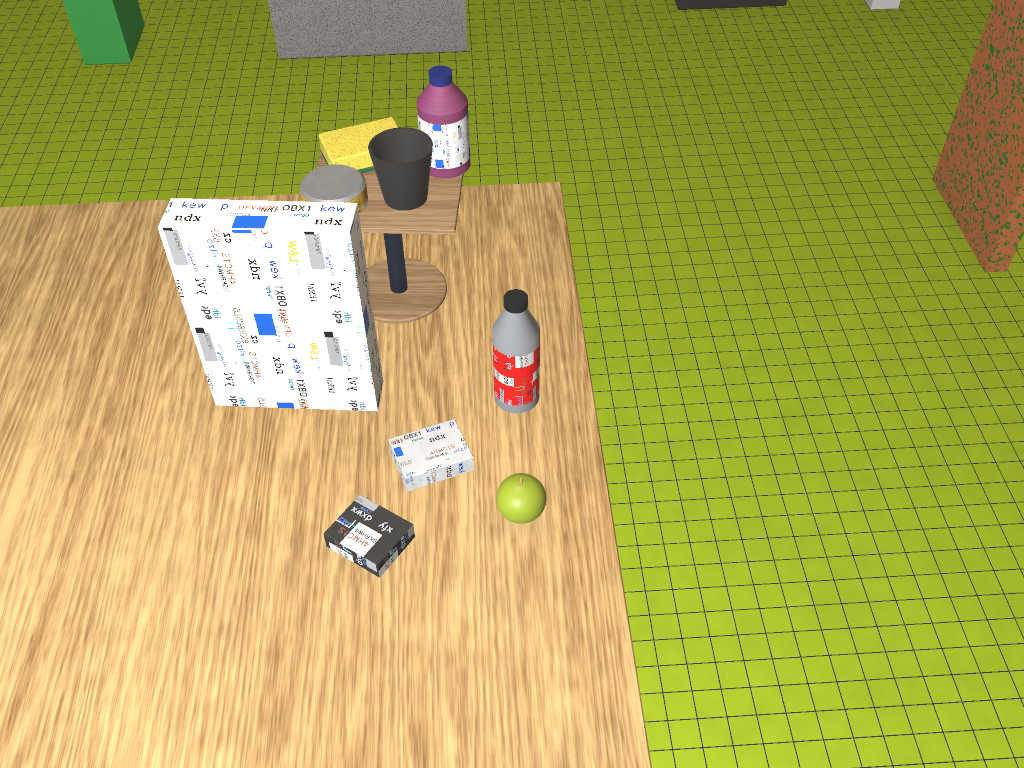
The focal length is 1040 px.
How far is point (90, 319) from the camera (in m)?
1.511
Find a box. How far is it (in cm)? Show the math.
Location: (431, 455)
Opposite edges: (396, 466), (466, 443)
Apparent span = √((466 − 396)² + (466 − 443)²) = 74 px
Physical span ≈ 9.2 cm
Depth = focal length × physical span / apparent span = 1040 × 9.2 / 74 = 129.3 cm
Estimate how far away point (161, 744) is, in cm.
107.4
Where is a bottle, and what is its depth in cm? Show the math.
Location: (445, 123)
Opposite edges: (439, 65), (447, 177)
Apparent span = √((447 − 439)² + (177 − 65)²) = 112 px
Physical span ≈ 14.6 cm
Depth = focal length × physical span / apparent span = 1040 × 14.6 / 112 = 135.6 cm
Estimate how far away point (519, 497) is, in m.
1.221
